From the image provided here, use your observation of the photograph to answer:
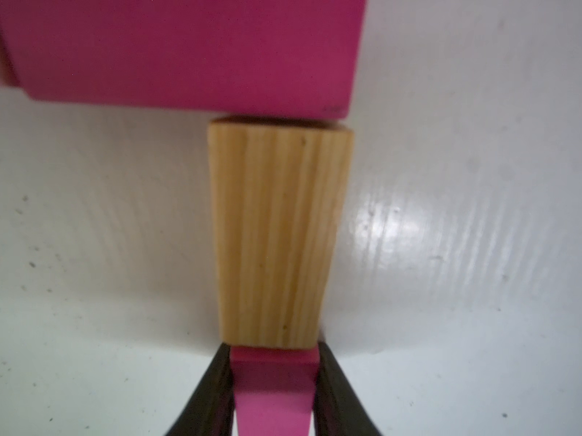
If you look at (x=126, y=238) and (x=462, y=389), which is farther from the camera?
(x=462, y=389)

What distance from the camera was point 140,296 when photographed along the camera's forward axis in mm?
82

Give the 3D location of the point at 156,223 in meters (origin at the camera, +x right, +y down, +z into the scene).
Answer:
(-0.040, 0.002, 0.070)

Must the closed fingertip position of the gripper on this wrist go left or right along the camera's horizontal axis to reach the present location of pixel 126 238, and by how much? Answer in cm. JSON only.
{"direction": "left", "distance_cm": 4.4}

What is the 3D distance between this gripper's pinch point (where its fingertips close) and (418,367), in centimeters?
5.8

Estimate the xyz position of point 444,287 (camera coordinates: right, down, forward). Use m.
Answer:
(0.049, 0.021, 0.083)

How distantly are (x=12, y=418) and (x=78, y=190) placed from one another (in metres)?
0.143

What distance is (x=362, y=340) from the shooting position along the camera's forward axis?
9.4 centimetres

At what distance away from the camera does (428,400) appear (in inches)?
4.38

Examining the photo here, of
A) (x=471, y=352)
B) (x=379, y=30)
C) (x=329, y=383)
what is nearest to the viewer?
(x=379, y=30)

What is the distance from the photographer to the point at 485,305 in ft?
0.283

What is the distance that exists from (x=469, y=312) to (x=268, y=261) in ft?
0.246

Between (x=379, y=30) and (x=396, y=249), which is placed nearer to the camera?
(x=379, y=30)

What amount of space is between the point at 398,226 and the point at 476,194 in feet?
0.068

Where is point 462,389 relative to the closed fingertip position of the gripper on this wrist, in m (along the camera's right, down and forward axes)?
(0.078, 0.017, 0.012)

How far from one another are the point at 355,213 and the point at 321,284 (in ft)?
0.070

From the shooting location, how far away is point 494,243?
75 mm

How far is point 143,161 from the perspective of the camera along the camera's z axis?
61mm

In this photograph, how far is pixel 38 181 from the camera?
0.063 metres

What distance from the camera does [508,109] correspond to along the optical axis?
0.194ft

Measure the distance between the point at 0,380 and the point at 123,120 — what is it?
13.6 centimetres

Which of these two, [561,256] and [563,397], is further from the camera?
[563,397]

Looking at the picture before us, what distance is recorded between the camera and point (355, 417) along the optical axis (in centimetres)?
6.2

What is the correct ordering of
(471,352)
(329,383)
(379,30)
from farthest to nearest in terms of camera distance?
(471,352) → (329,383) → (379,30)

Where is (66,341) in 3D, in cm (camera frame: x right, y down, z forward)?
(-9.0, 4.6, 9.1)

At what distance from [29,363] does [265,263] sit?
12.1 cm

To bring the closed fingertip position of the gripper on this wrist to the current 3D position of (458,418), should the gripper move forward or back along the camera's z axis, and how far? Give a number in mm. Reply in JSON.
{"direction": "forward", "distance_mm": 23}
